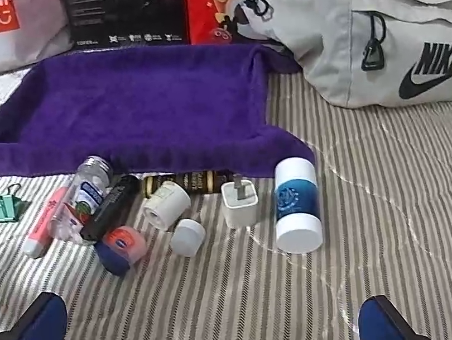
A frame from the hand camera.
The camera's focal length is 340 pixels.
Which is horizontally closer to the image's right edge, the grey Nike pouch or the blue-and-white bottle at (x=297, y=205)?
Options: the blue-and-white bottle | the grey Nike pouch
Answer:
the grey Nike pouch
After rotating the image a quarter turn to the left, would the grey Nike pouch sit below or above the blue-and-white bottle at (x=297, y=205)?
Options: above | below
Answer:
above
